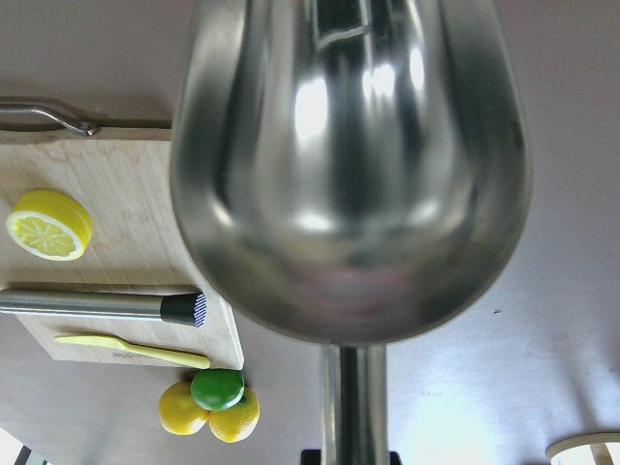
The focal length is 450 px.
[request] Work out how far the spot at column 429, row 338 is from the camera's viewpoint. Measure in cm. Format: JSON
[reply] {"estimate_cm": 49.0}
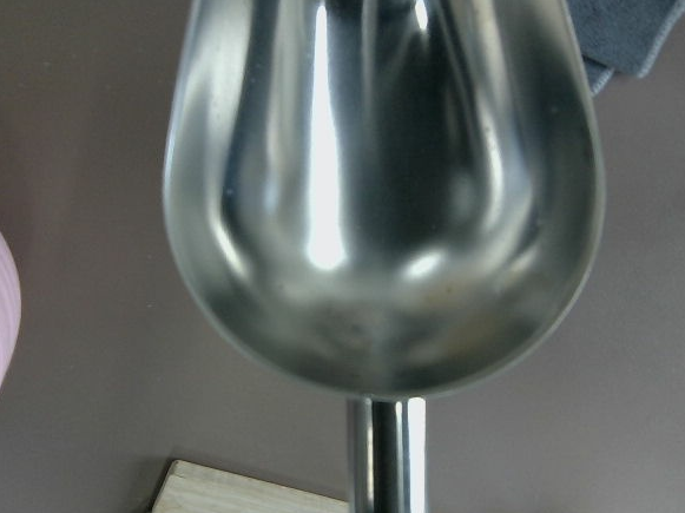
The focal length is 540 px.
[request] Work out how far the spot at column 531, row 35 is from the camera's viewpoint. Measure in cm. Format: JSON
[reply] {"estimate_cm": 14.5}
